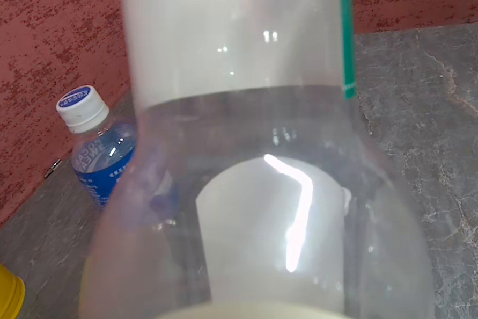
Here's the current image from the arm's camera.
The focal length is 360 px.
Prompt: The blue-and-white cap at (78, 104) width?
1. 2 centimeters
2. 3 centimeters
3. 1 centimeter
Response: 2

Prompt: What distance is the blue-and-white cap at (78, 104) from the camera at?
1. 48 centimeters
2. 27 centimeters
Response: 2

